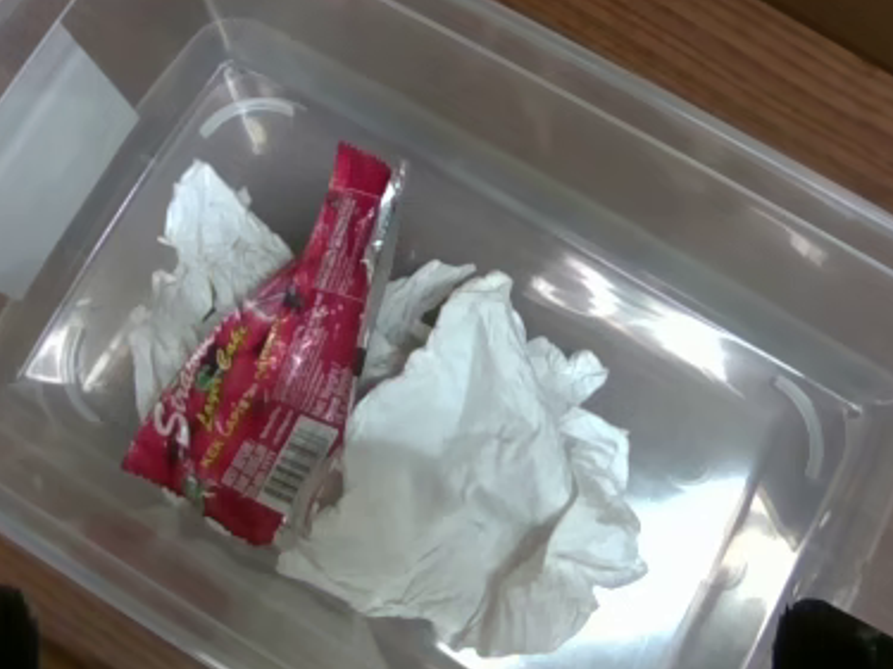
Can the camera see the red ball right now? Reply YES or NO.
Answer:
NO
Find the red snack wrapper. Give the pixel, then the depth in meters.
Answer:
(267, 367), 0.27 m
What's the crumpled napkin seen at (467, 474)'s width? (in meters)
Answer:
0.11
